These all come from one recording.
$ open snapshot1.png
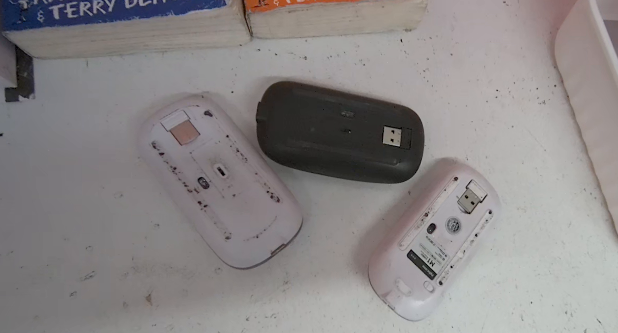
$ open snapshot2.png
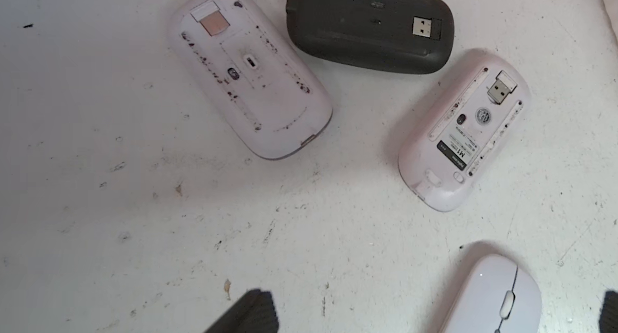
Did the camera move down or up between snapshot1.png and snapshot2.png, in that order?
Down
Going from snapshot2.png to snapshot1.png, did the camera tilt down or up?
Up
